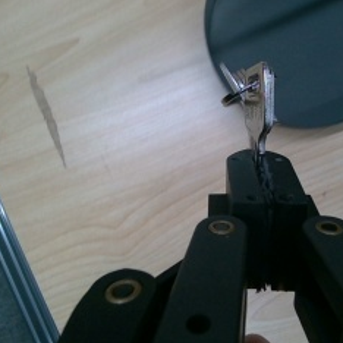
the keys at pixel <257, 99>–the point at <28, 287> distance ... 46.8 in
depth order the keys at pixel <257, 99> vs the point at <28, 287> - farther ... The point at <28, 287>
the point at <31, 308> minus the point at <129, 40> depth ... 33.5 in
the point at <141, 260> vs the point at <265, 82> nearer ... The point at <265, 82>
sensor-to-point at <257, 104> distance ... 4.4 in
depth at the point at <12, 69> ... 11.9 in
